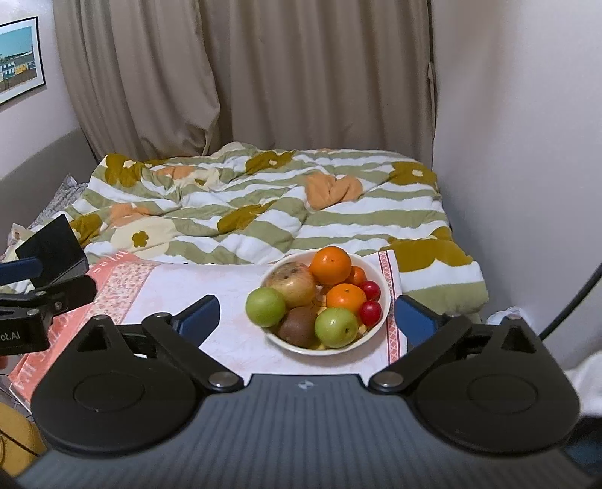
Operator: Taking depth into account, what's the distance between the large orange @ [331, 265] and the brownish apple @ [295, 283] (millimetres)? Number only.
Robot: 59
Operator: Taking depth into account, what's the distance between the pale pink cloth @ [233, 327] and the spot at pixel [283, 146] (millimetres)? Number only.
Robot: 1311
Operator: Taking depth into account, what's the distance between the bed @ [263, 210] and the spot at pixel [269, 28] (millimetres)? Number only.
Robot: 946
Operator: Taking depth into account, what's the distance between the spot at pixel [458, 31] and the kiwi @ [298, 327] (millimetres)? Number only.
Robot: 1157
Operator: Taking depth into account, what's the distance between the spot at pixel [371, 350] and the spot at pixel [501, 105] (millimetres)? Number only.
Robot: 798
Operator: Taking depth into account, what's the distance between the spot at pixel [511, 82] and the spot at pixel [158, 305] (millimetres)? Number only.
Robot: 1024
